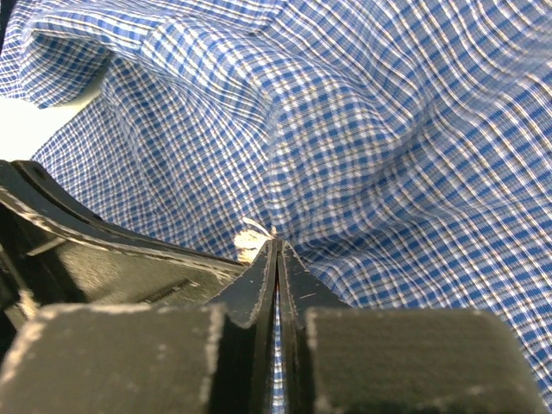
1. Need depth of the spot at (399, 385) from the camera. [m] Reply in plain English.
The camera sees the spot at (399, 385) at a depth of 0.029 meters.
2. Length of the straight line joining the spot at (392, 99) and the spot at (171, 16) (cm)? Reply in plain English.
The estimated distance from the spot at (171, 16) to the spot at (392, 99) is 10.1 centimeters.
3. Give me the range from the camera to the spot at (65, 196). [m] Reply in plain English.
The camera sees the spot at (65, 196) at a depth of 0.147 meters.
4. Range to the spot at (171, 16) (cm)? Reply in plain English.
The distance from the camera to the spot at (171, 16) is 14.5 centimeters.
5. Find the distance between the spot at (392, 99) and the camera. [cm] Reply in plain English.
The z-distance from the camera to the spot at (392, 99) is 13.4 centimeters.
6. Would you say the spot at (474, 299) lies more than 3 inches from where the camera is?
Yes.
